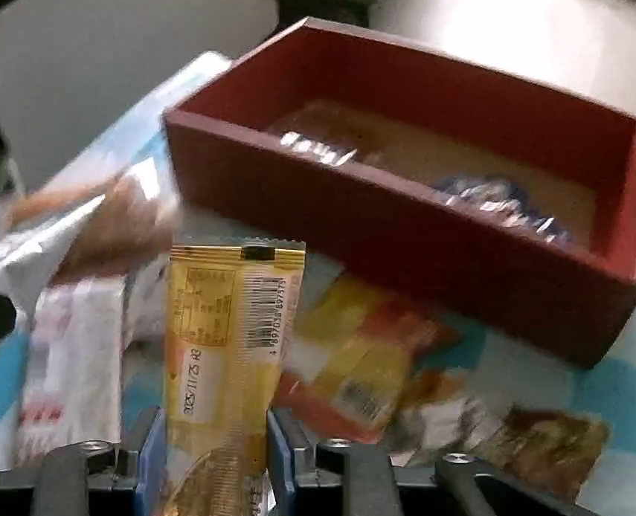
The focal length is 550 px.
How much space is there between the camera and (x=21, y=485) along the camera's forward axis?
7.6cm

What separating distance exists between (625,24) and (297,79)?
1355 mm

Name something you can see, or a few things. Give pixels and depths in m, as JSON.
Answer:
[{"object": "grey-white table", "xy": [134, 1], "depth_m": 0.577}, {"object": "white-red packet", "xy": [72, 370], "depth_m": 0.273}, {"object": "red open box", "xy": [399, 236], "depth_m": 0.294}, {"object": "yellow snack bar", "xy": [228, 326], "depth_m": 0.140}, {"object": "orange-yellow bag", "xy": [362, 355], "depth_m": 0.264}]

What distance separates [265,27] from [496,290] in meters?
0.762

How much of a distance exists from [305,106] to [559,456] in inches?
13.14

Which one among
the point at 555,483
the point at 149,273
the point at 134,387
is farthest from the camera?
the point at 149,273

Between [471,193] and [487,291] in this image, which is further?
[471,193]

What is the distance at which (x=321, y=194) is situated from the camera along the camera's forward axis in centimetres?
30.3

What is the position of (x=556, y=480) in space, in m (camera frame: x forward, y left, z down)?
(0.228, -0.115, 0.100)

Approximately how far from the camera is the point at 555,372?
11.08 inches

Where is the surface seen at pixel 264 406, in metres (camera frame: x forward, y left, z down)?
(0.137, 0.013, 0.037)

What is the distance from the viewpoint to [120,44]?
0.579 metres

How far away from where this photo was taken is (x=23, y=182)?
1.645 feet

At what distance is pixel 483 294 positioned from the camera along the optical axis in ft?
0.944

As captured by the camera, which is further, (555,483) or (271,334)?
(555,483)

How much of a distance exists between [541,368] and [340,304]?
118 mm

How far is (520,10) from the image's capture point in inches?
51.84

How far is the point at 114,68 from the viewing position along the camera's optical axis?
1.913 feet
